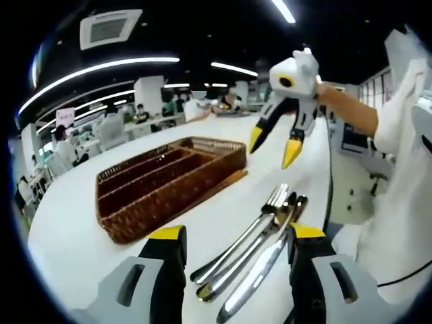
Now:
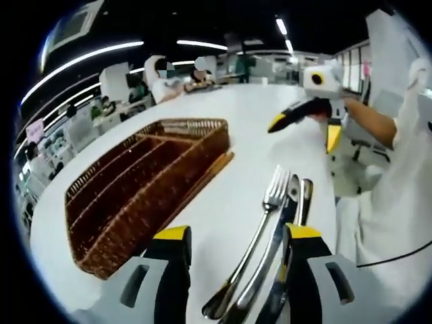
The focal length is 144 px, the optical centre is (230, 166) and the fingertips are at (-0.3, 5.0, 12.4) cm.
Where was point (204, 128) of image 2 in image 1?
[226, 149]
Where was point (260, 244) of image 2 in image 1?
[248, 240]
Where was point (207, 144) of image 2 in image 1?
[227, 160]
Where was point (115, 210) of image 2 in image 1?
[145, 192]
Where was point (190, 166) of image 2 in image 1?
[211, 174]
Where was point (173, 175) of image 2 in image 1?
[196, 178]
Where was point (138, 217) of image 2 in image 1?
[164, 202]
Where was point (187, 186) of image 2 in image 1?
[205, 188]
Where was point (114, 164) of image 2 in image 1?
[148, 163]
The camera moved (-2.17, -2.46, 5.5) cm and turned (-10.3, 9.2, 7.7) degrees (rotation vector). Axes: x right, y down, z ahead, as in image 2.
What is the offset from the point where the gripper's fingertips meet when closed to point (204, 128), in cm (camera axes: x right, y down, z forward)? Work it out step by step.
Match in image 1: (226, 149)
Lens distortion: small
Without the rotation = (226, 149) rotated by (10.3, -9.2, -7.7) degrees = (198, 124)
Shift in x = 198 - 204 = -6 px, too small to triangulate
Depth by eye ~ 32.6 cm
Right of the camera ~ -6.2 cm
Down from the camera ~ -8.9 cm
From the fingertips = (right, down, depth) - fingertips = (-6.2, -8.9, 32.6) - (-0.3, 5.0, 12.4) = (-5.9, -13.9, 20.2) cm
Would the fingertips close on that exact spot? no
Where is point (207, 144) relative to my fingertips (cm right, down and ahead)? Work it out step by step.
Match in image 1: (227, 160)
Lens distortion: small
Without the rotation = (227, 160) rotated by (10.3, -9.2, -7.7) degrees = (201, 135)
Shift in y = 135 - 144 = -9 px, too small to triangulate
Depth by eye ~ 23.1 cm
Right of the camera = (x - centre x) * depth / focal length = (207 - 230) * 23.1 / 144 = -3.7 cm
Down from the camera = (y - centre y) * depth / focal length = (144 - 166) * 23.1 / 144 = -3.5 cm
From the fingertips = (right, down, depth) - fingertips = (-3.7, -3.5, 23.1) - (-0.3, 5.0, 12.4) = (-3.4, -8.5, 10.7) cm
Would the fingertips close on that exact spot? no
